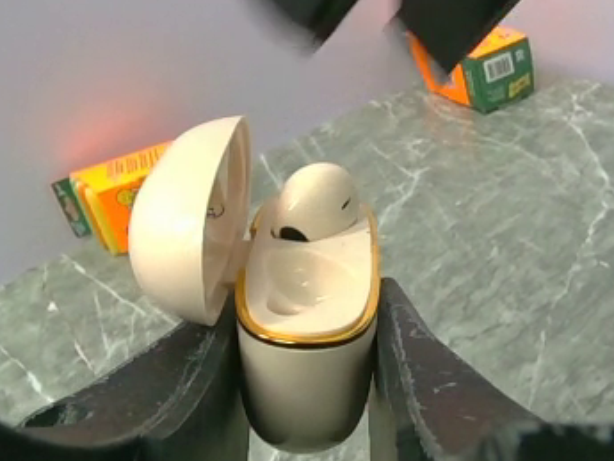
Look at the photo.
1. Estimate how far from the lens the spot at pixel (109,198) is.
approximately 26.1 in
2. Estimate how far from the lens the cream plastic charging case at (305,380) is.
approximately 4.1 in
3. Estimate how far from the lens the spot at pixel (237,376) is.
approximately 4.4 in
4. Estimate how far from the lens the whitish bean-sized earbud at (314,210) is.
approximately 4.9 in
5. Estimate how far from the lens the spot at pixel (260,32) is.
approximately 30.0 in
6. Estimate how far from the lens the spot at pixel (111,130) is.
approximately 28.3 in
